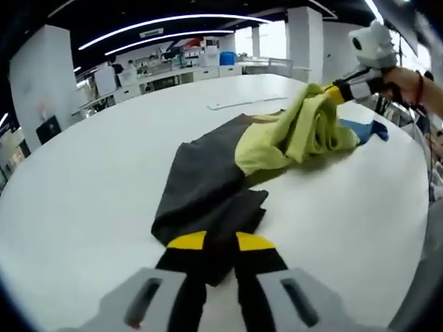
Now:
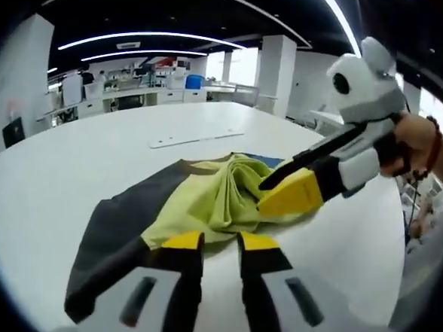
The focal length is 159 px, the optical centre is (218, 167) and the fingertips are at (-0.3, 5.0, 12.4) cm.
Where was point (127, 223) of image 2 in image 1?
[213, 155]
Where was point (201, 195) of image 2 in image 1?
[273, 131]
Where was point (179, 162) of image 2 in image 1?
[241, 116]
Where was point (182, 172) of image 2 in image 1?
[245, 122]
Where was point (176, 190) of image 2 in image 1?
[245, 133]
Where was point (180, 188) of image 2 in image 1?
[247, 132]
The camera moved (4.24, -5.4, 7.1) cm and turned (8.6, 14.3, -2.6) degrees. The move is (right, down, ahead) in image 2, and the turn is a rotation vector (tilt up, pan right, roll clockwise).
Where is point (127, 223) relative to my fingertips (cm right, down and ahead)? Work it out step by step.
In image 1: (213, 155)
Lens distortion: too large to triangulate
Estimated depth: about 16.6 cm
Right of the camera: about -11.3 cm
Down from the camera: about 7.0 cm
From the fingertips = (right, down, depth) - fingertips = (-11.3, 7.0, 16.6) - (-0.3, 5.0, 12.4) = (-11.0, 2.0, 4.2) cm
If I closed now, would that point be between the fingertips? no
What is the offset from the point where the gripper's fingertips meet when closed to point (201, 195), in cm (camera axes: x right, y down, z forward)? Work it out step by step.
In image 1: (273, 131)
Lens distortion: too large to triangulate
Estimated depth: about 17.0 cm
Right of the camera = (x - centre x) * depth / focal length = (201 - 218) * 17.0 / 159 = -1.8 cm
Down from the camera = (y - centre y) * depth / focal length = (195 - 167) * 17.0 / 159 = 3.0 cm
From the fingertips = (right, down, depth) - fingertips = (-1.8, 3.0, 17.0) - (-0.3, 5.0, 12.4) = (-1.5, -2.0, 4.6) cm
If I closed now, would that point be between the fingertips? no
